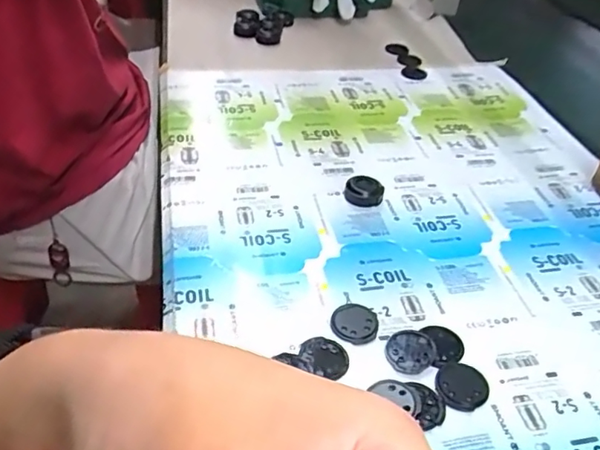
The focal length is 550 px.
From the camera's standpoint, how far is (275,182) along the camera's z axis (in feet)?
1.505

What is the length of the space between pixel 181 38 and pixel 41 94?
0.584 feet

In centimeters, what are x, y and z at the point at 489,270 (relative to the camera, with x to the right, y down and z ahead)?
(13.5, 3.2, 39.4)

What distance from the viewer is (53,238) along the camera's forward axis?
2.267ft

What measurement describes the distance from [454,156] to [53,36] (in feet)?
1.390

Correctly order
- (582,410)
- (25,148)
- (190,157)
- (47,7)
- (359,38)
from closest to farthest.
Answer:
(582,410)
(190,157)
(47,7)
(25,148)
(359,38)

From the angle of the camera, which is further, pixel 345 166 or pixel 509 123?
pixel 509 123

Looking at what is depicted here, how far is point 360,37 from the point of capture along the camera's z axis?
2.434ft

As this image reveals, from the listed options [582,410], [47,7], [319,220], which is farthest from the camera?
[47,7]

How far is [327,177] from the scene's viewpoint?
0.468 meters

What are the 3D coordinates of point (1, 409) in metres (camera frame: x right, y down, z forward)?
(-0.076, 0.047, 0.140)

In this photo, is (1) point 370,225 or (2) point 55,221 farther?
(2) point 55,221

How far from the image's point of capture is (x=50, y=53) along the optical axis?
585 millimetres

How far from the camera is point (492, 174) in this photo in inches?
19.25

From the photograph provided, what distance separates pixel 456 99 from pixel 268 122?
0.691ft

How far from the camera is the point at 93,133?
2.228 ft

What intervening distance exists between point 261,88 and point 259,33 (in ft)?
0.422

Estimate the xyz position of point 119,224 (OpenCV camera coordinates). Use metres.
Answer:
(-0.228, 0.000, 0.704)

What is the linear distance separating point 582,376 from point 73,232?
0.586 m

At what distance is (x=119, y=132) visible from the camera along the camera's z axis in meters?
0.709

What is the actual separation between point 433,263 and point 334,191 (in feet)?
0.336

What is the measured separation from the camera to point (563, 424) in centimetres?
30.5

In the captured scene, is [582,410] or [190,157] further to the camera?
[190,157]
